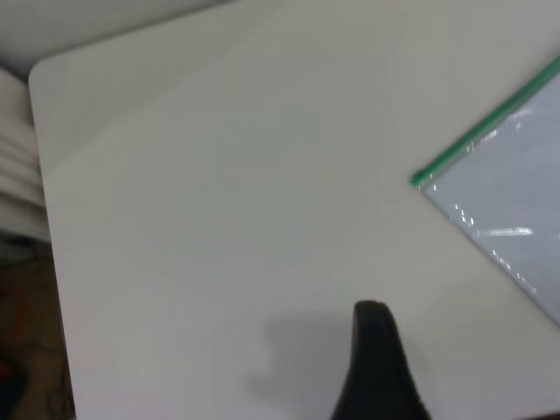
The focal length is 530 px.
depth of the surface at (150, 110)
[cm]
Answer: The depth is 65.8cm.
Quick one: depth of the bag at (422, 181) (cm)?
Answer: That's 59.6cm.
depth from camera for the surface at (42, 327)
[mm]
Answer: Depth: 1515mm.
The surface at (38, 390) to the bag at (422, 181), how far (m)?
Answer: ~1.317m
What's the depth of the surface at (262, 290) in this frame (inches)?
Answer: Looks like 23.6in.
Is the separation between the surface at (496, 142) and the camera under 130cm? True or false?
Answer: true
